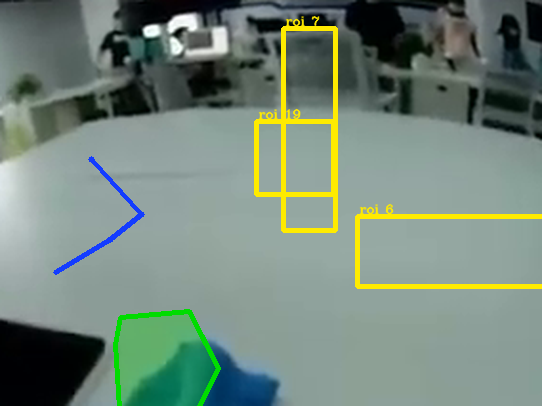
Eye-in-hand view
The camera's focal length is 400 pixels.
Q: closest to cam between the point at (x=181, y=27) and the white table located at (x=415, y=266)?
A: The white table located at (x=415, y=266).
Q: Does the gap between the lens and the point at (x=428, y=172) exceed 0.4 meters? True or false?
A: True.
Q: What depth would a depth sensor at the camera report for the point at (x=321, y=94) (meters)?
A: Roughly 1.93 meters.
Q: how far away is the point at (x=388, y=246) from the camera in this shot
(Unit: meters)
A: Roughly 0.41 meters.
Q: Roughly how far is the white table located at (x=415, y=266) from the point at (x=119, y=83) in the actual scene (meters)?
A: Roughly 4.07 meters.
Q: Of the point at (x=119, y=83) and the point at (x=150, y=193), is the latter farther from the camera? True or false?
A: False.
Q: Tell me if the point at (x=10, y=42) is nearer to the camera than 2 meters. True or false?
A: False.
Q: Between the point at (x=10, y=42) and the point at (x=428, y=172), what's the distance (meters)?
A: Roughly 5.98 meters.
